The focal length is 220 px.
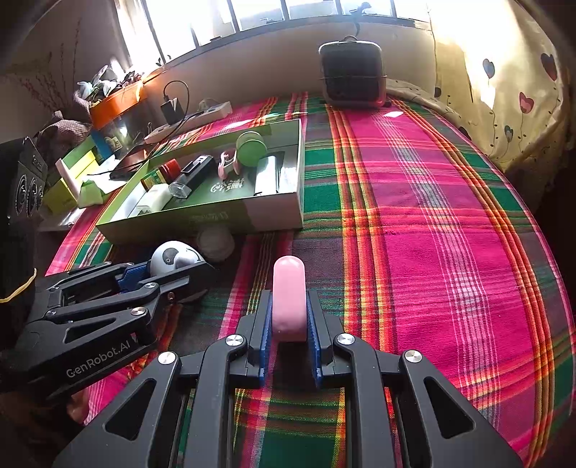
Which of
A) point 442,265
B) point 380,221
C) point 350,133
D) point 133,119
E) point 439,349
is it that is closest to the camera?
point 439,349

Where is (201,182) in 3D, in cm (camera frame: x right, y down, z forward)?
(-10.3, -7.2, 24.9)

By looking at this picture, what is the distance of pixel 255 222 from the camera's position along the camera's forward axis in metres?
0.17

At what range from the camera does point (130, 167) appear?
355 mm

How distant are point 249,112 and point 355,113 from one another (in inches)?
9.41

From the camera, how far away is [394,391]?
0.193ft

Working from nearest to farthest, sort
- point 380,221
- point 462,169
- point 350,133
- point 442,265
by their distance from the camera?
point 442,265 < point 380,221 < point 462,169 < point 350,133

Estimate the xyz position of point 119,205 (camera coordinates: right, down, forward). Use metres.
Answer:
(-0.220, -0.048, 0.228)

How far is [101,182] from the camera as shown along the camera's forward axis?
29.9 cm

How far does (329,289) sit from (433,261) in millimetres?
76

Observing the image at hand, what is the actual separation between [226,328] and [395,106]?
1.479 ft

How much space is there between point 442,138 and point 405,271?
0.782 ft

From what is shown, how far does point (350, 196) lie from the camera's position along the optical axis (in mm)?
183

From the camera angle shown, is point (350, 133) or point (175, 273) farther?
point (350, 133)

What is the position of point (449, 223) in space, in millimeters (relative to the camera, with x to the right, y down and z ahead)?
(132, -15, 143)

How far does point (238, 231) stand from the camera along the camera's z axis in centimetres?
17.7

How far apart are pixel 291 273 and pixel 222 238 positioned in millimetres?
69

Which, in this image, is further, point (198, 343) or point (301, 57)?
point (301, 57)

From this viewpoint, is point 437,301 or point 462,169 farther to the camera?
point 462,169

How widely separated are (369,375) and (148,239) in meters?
0.22

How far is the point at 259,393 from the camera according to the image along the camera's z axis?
100 mm

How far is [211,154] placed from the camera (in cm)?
27.2

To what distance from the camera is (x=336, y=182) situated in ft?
0.65
